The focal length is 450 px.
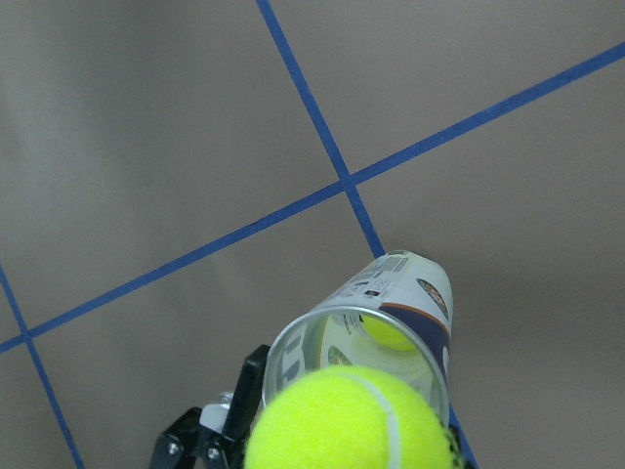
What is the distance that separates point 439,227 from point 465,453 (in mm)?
193

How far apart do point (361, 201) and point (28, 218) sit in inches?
14.43

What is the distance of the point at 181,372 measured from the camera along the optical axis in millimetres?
452

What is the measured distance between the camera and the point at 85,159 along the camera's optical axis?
0.462 m

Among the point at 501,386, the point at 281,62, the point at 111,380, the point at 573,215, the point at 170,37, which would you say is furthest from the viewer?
the point at 111,380

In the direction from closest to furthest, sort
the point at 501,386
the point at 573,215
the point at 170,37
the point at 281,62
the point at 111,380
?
the point at 573,215, the point at 501,386, the point at 281,62, the point at 170,37, the point at 111,380

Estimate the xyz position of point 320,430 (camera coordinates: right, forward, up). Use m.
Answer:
(0.002, 0.119, -0.052)

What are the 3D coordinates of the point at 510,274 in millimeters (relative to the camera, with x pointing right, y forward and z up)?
(157, 358, -33)

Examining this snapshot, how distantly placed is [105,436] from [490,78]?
51.5 centimetres

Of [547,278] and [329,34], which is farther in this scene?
[329,34]

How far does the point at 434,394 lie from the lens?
0.640ft

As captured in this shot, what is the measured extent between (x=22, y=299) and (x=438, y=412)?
0.489m

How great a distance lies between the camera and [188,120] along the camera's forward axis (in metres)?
0.426

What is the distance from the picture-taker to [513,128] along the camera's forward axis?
348 millimetres

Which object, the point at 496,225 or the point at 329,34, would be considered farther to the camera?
the point at 329,34

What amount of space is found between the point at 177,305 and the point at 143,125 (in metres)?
0.180

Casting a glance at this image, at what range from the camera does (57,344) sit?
19.43 inches

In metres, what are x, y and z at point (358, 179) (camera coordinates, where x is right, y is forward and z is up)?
(0.039, 0.385, 0.046)

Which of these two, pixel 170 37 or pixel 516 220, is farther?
pixel 170 37

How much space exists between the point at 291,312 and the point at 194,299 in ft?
0.327

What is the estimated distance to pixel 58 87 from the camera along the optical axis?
46.4 centimetres

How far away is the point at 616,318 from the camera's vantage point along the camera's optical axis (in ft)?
1.114

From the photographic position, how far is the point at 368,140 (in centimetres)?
38.0
